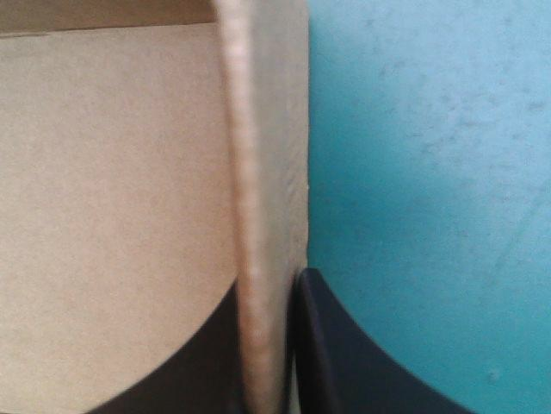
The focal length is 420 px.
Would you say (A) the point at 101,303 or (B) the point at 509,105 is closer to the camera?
(B) the point at 509,105

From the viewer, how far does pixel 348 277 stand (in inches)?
6.54

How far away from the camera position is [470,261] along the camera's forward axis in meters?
0.156

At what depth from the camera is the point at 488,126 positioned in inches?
5.69

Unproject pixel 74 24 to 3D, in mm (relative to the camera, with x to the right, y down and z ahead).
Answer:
(-73, -59, 157)

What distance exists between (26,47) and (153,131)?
59 millimetres

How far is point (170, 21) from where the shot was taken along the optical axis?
15.1 centimetres

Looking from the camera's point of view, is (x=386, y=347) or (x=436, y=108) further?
(x=386, y=347)

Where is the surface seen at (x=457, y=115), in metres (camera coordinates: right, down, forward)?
(0.062, -0.024, 0.145)

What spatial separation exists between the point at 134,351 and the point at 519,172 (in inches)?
6.68

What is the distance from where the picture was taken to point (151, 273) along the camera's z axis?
0.585ft

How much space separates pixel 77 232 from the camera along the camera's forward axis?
0.180 metres

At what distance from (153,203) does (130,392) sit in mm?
113

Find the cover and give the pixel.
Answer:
(270,172)

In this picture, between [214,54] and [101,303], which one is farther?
[101,303]

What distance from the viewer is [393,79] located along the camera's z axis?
0.147 m

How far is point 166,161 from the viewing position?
166mm

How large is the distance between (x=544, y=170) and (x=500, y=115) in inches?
0.95
